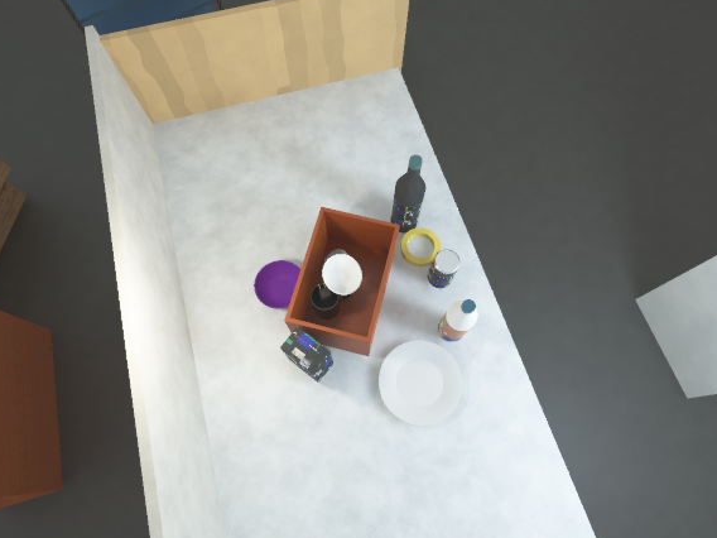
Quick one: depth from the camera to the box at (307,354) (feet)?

Approximately 3 ft.

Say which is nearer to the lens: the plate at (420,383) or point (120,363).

Pretty sure it's the plate at (420,383).

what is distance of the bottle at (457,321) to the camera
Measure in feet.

Estimated at 3 ft.

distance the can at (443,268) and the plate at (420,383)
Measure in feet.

About 1 ft.

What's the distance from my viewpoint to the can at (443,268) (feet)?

Close to 4 ft.

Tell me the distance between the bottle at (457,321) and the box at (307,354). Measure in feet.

Straight line: 1 ft.

